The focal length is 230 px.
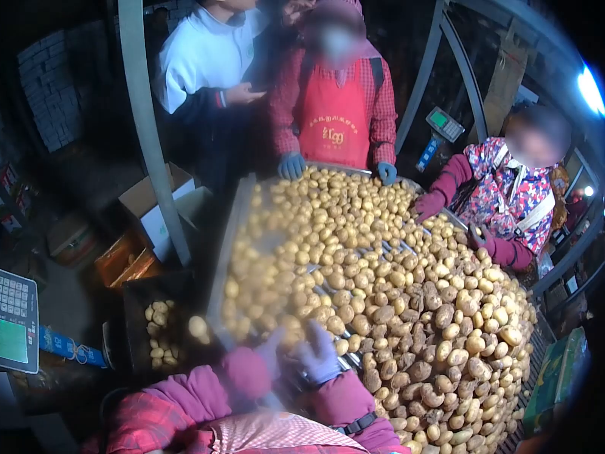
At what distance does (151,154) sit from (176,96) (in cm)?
31.6

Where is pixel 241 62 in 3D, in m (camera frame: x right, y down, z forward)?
(-0.204, -0.623, 0.695)

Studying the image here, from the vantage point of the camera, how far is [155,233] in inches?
44.62

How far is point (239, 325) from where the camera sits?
0.506 metres

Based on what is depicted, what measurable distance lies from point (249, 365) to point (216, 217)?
1027 millimetres

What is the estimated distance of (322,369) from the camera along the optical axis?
0.361 metres

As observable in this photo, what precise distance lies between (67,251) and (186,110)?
1593mm

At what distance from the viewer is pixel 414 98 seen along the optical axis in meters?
1.196

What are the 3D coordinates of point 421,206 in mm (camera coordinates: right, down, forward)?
(473, -79, 830)

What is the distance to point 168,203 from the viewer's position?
1.864ft

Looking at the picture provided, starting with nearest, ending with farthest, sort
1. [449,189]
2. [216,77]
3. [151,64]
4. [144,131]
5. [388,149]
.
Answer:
[144,131], [151,64], [216,77], [449,189], [388,149]

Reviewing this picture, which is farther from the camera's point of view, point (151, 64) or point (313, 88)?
point (313, 88)

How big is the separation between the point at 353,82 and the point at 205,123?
603mm

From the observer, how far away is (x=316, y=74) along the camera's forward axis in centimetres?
77.8

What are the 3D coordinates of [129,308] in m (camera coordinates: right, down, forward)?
(-0.545, 0.271, 0.563)

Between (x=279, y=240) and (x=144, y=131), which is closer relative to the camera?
(x=144, y=131)

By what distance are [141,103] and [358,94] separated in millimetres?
775

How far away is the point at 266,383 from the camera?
0.330 m

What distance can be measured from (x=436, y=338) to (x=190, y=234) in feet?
3.390

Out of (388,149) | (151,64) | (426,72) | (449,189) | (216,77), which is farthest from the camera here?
(426,72)

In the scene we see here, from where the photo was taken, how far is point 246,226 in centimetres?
73.3

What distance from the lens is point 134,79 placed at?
0.933 ft

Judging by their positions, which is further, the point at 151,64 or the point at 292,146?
the point at 292,146
